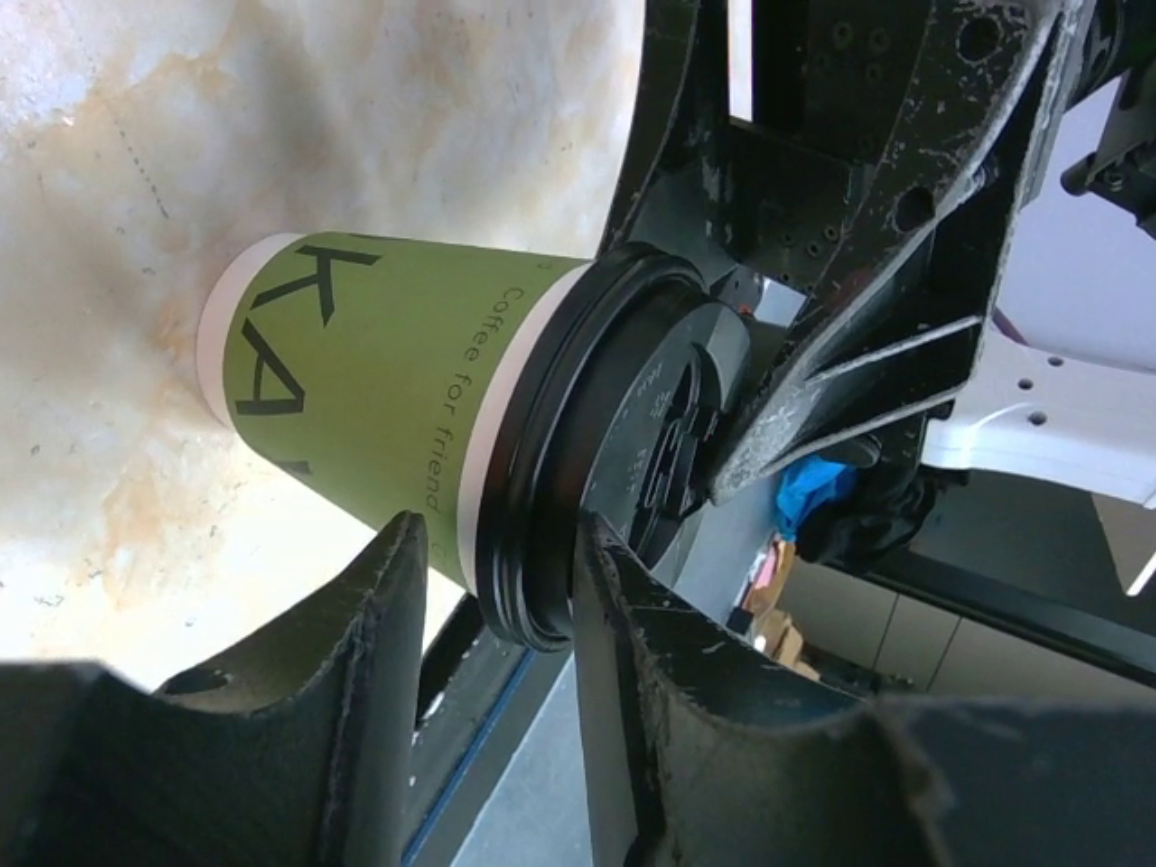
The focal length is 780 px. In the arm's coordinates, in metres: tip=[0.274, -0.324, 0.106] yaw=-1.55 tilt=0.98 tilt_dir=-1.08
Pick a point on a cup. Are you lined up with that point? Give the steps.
Cup: at (383, 380)
Where the gripper would land if it went straight down: (340, 468)
Offset right in the image ≈ 0.003 m
Offset up in the image ≈ 0.024 m
Image right, in the arm's axes = (cos(yaw), sin(yaw)) = (cos(-1.55), sin(-1.55)) = (0.021, -1.000)
Image up, in the arm's axes = (-sin(yaw), cos(yaw)) = (1.000, 0.021)
Move = offset right × image right + offset up × image up = 0.003 × (0.021, -1.000) + 0.024 × (1.000, 0.021) = (0.024, -0.002) m
New position = tip + move = (0.274, -0.324) + (0.024, -0.002) = (0.298, -0.326) m
Distance to move = √(0.024² + (-0.002)²) = 0.024 m
Lined up (within 0.02 m)? 0.024 ≥ 0.02, so no
